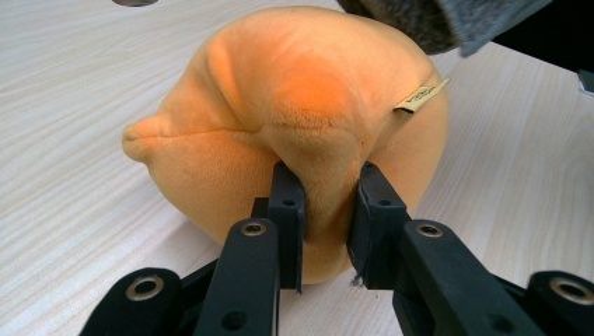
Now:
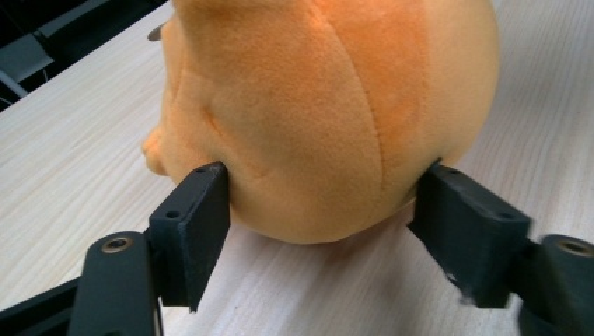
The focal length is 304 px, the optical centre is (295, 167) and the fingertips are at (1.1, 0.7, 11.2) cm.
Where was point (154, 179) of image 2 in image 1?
[102, 157]
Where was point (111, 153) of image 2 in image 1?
[51, 114]
